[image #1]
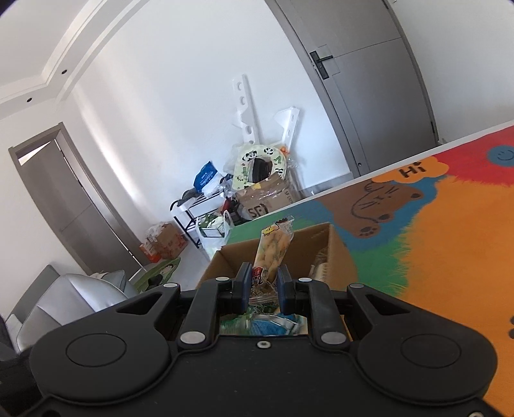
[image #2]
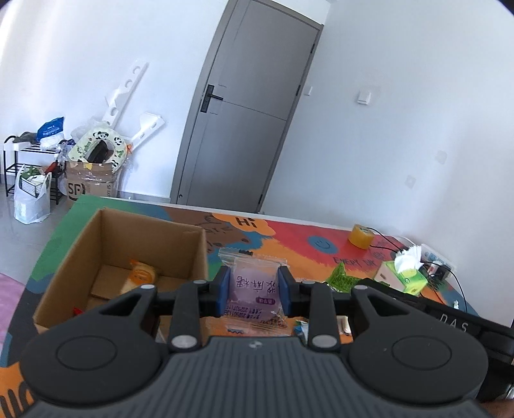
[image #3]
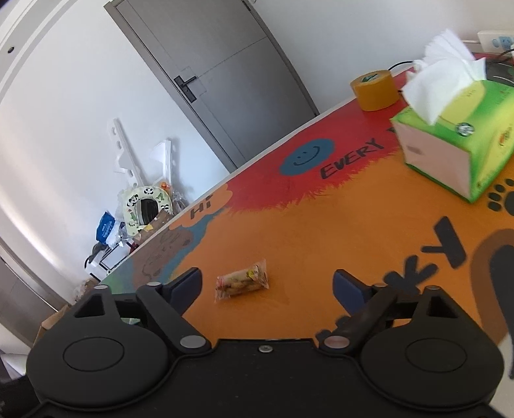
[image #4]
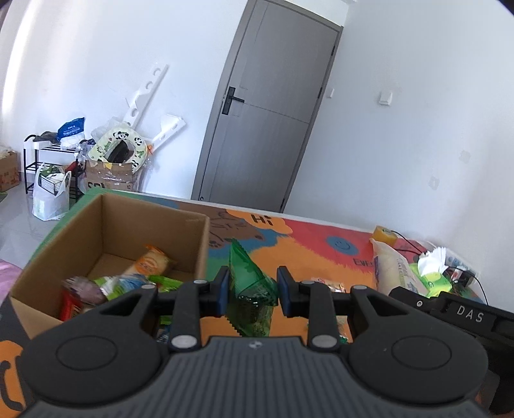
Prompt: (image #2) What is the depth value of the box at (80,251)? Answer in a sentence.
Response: It's about 0.7 ft away.

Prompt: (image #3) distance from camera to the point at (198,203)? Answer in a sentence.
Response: The point at (198,203) sits about 1.5 ft away.

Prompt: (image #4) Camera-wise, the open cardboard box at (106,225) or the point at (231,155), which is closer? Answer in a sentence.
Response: It looks like the open cardboard box at (106,225) is nearer.

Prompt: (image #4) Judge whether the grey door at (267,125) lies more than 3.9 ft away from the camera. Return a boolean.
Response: true

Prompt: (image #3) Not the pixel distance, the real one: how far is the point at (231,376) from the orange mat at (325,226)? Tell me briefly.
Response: approx 0.6 ft

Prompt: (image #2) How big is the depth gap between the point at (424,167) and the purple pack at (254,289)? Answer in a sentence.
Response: The point at (424,167) is 2.3 ft farther back.

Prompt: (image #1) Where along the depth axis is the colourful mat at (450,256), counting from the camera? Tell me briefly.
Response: Approximately 0.7 ft.

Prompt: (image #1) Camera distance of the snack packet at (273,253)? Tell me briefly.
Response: 0.5 ft.

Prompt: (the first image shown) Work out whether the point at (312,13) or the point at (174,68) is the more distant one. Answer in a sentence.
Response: The farther one is the point at (174,68).

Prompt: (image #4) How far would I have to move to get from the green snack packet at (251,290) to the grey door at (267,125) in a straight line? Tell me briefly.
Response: Around 6.0 ft.

